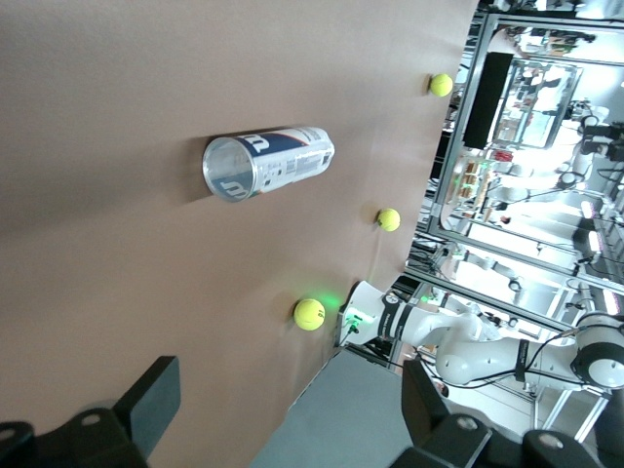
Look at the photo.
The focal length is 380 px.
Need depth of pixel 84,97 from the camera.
30.6 cm
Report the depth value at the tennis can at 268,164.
45.4 cm
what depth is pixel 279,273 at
70.5 cm
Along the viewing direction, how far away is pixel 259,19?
45.1 cm
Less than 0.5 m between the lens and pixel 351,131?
no
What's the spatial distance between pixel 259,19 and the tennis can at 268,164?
17.4 cm
